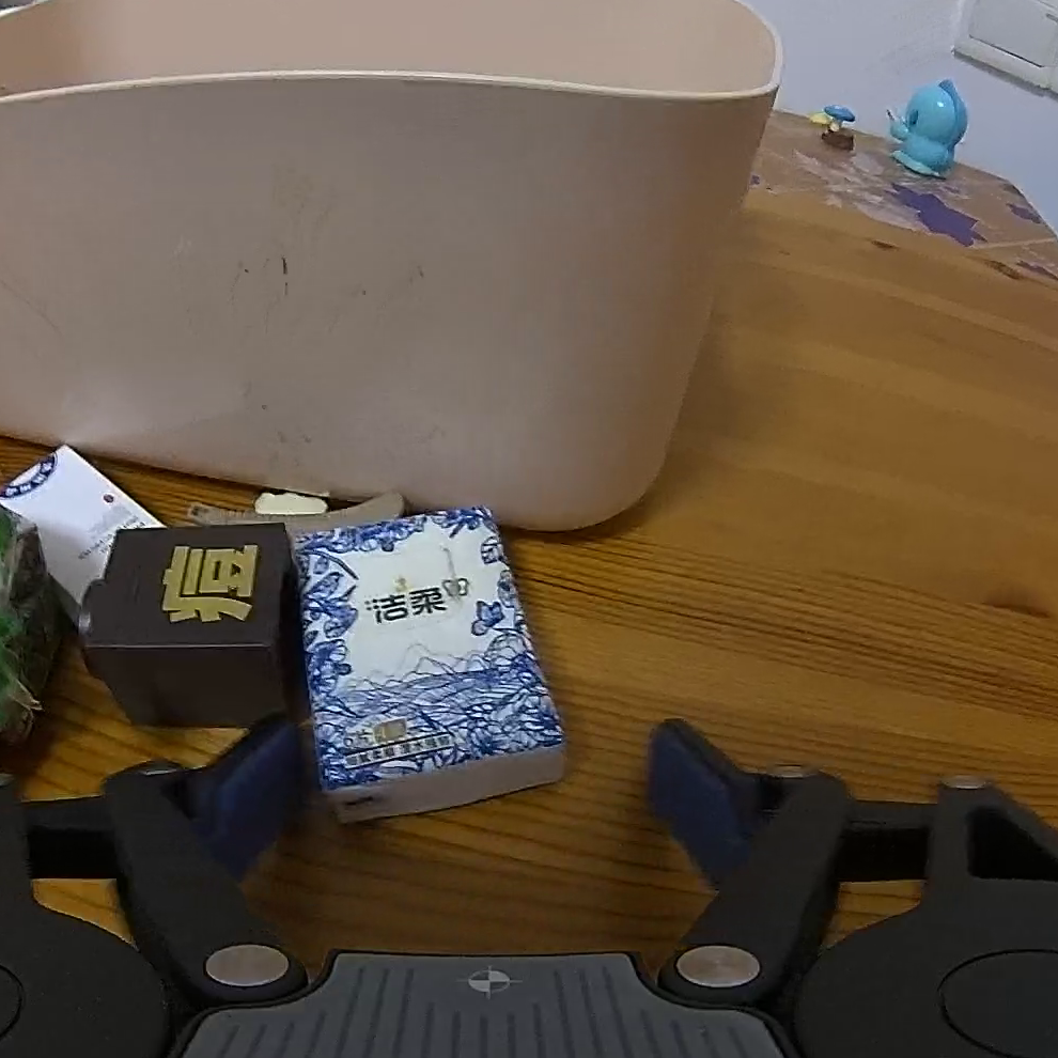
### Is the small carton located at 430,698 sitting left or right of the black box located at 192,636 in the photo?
right

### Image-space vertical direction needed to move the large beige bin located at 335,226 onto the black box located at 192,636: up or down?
down

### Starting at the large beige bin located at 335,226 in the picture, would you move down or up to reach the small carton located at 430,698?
down

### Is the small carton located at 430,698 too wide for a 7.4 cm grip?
nope

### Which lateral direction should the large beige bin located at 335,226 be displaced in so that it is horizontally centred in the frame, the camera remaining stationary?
right

